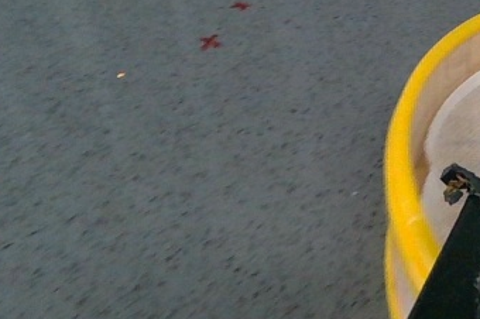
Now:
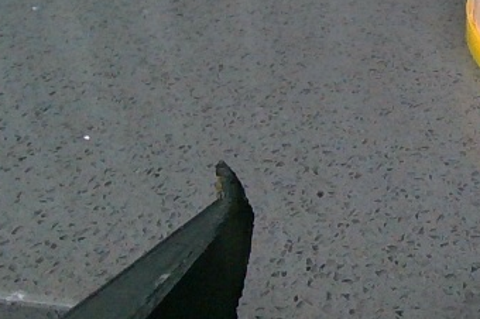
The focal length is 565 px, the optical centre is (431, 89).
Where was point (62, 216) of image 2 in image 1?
out of view
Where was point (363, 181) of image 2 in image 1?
out of view
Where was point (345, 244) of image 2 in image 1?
out of view
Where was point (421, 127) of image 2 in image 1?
out of view
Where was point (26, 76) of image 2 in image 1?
out of view
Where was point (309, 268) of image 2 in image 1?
out of view
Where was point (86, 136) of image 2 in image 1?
out of view
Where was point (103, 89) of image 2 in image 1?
out of view
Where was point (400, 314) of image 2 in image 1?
out of view
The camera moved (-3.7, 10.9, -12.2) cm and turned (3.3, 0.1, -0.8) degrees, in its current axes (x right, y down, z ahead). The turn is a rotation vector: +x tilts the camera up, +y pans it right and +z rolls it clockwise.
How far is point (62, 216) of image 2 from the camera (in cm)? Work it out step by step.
In image 1: out of view, so can't triangulate
Depth by eye ~ 19.3 cm
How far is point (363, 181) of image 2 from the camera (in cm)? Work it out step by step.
In image 1: out of view, so can't triangulate
Depth by eye ~ 21.4 cm
